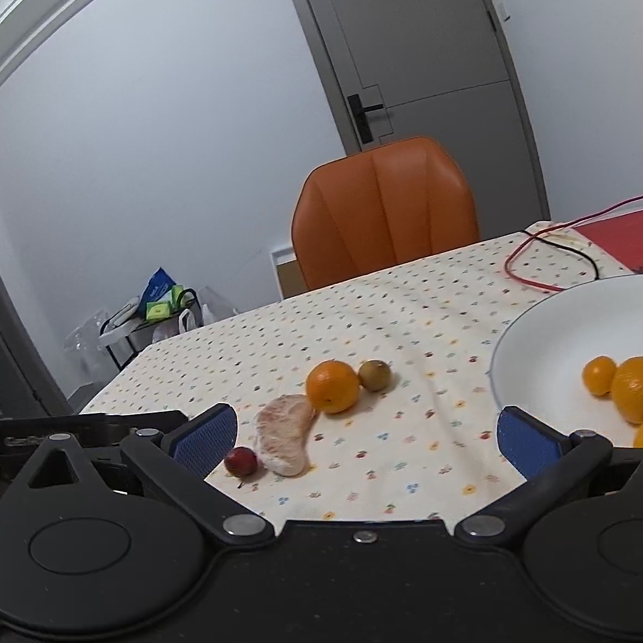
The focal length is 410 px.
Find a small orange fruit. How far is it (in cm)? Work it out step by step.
Location: (330, 384)
Opposite edges: (305, 386), (359, 386)
Apparent span = 359 - 305 = 54 px
Real span ≈ 4.3 cm
Distance = focal length * real span / apparent span = 410 * 4.3 / 54 = 32.6 cm
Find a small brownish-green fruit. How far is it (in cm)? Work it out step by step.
Location: (376, 375)
Opposite edges: (358, 376), (391, 376)
Apparent span = 391 - 358 = 33 px
Real span ≈ 2.7 cm
Distance = focal length * real span / apparent span = 410 * 2.7 / 33 = 33.5 cm
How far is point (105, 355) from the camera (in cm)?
219.1
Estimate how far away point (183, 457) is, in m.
0.09
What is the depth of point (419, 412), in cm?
29.5
